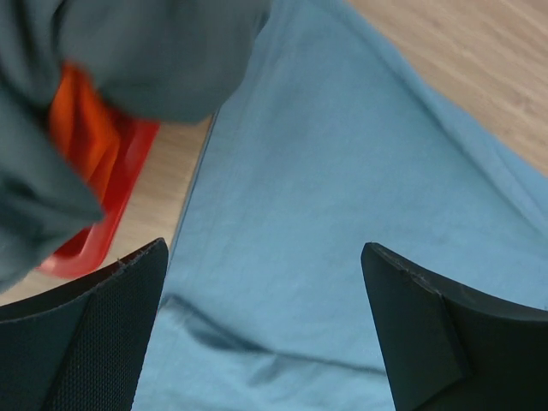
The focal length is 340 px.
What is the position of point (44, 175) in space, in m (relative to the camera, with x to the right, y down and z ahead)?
(-0.094, -0.013, 0.135)

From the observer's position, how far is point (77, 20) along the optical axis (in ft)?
0.347

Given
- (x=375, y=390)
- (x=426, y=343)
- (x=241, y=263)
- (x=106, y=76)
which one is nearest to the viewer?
(x=426, y=343)

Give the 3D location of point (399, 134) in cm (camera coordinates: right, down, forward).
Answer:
(10.2, -6.0, 27.4)

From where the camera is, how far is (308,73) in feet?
0.822

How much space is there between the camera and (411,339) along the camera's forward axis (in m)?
0.100

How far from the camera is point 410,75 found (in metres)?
0.263

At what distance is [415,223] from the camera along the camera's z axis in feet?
0.979

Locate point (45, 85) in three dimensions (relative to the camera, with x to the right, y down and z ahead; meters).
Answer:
(-0.084, -0.045, 0.122)

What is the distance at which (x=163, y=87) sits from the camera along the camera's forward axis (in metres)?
0.139

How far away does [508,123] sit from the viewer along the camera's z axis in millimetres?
286

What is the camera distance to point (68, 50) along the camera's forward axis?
0.110 metres

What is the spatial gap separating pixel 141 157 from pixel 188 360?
0.674 feet

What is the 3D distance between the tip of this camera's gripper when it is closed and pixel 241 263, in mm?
138

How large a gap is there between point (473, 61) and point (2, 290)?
347mm

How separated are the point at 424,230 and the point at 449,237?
28 millimetres

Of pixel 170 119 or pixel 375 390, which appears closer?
pixel 170 119

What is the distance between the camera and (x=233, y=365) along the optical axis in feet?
1.010

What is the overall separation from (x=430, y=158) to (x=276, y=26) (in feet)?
0.539

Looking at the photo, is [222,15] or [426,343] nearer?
[426,343]

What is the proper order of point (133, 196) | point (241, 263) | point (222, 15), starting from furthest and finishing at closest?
point (241, 263) > point (133, 196) > point (222, 15)

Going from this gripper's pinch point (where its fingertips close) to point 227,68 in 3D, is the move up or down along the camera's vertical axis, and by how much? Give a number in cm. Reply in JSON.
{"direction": "up", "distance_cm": 8.3}

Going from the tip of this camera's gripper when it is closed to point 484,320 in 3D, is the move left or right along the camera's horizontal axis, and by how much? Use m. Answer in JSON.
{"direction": "right", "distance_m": 0.045}

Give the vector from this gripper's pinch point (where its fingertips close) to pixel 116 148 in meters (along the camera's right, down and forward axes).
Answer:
(-0.072, -0.046, 0.010)

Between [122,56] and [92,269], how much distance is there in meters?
0.123

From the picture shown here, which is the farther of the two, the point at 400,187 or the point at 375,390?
the point at 375,390

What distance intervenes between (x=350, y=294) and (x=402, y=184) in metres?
0.108
